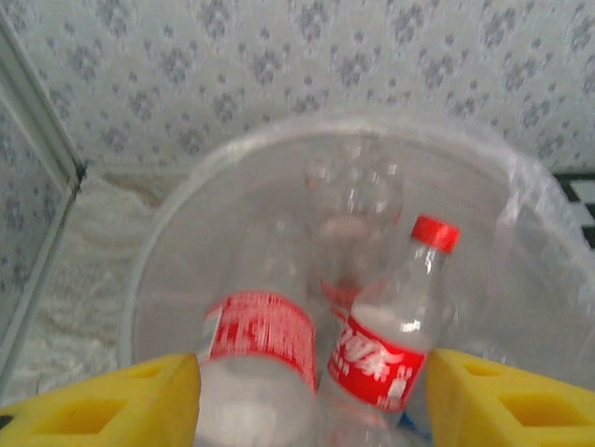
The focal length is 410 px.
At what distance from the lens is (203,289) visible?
0.294 m

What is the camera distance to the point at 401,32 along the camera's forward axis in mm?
501

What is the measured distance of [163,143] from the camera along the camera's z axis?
63.6cm

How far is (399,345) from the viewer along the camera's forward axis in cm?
26.7

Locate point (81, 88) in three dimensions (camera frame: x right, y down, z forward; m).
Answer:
(-0.292, -0.182, 0.553)

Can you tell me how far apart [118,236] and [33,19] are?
10.92 inches

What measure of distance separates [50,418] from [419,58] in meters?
0.561

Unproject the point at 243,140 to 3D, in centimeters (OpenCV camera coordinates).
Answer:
(-3.7, -5.7, 28.3)

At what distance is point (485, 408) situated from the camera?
0.209 ft

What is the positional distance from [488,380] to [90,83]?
60.7cm

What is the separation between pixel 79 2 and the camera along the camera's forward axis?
1.518 feet

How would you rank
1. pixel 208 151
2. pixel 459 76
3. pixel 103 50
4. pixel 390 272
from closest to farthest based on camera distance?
pixel 390 272 < pixel 103 50 < pixel 459 76 < pixel 208 151

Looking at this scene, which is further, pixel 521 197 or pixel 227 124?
pixel 227 124

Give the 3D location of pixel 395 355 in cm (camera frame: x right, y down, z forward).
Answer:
(6.4, 8.6, 26.6)

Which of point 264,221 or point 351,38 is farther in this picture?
point 351,38

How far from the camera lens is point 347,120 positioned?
276 mm

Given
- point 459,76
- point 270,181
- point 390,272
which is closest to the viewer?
point 390,272

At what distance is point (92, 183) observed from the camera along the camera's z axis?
2.034 feet

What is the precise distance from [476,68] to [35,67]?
57.9 centimetres

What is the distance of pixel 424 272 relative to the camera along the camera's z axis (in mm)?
279

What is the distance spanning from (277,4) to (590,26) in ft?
1.283
